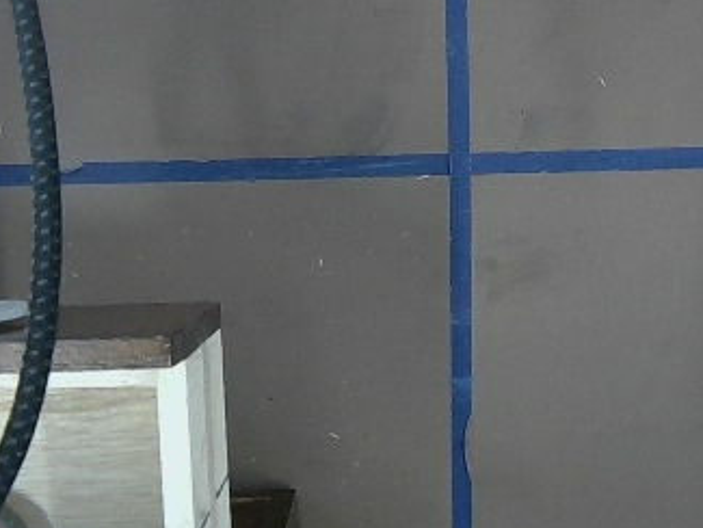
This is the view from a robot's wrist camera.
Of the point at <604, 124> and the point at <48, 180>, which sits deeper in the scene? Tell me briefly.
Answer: The point at <604, 124> lies farther out.
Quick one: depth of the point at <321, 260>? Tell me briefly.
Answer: 0.473 meters from the camera.
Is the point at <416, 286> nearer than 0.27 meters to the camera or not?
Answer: nope
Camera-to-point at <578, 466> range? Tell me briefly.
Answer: Estimated at 0.479 meters.
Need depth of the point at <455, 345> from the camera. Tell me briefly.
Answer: Close to 0.475 meters.
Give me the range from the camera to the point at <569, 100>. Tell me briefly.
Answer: Around 0.459 meters.
